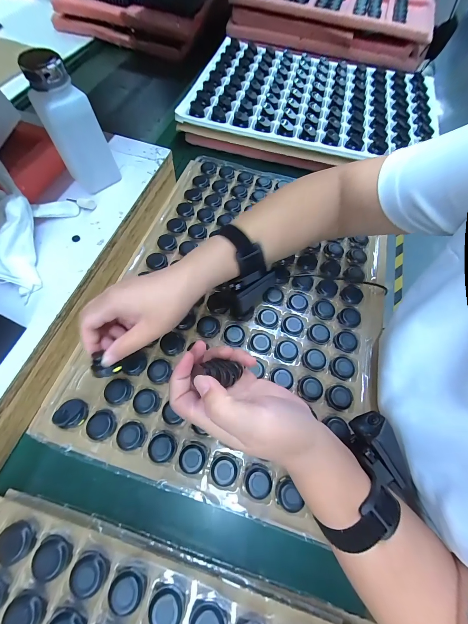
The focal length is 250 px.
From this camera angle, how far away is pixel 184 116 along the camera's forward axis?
18.99 inches

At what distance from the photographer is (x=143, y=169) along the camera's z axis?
384 millimetres

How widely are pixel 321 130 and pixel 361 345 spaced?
0.417 meters

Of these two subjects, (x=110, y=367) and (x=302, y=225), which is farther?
(x=302, y=225)

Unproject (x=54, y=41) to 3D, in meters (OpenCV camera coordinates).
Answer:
(-0.510, -0.770, 0.707)

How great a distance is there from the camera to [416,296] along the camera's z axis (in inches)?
11.11

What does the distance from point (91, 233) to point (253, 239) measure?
0.718 feet

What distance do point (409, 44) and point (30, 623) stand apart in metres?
1.087

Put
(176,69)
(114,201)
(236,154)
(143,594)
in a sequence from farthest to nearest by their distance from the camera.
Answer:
(176,69), (236,154), (114,201), (143,594)

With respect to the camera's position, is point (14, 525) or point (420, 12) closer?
point (14, 525)

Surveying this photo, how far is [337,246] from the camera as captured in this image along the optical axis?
0.399m

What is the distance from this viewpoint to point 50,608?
20.6 centimetres

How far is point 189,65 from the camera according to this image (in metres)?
0.715

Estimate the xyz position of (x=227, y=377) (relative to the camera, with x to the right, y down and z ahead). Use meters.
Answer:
(-0.005, 0.055, 0.211)

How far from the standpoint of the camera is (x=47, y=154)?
33.6cm

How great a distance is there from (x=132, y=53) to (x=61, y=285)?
0.798m

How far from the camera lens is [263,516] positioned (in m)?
0.253

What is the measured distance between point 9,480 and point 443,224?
50.7 centimetres

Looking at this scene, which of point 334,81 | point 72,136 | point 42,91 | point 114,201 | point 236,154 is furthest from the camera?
point 334,81

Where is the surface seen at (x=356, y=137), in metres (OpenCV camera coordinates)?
(0.229, -0.327, 0.465)

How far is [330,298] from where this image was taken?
0.362m

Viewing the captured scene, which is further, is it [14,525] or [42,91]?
[42,91]

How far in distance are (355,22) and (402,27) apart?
0.103 m
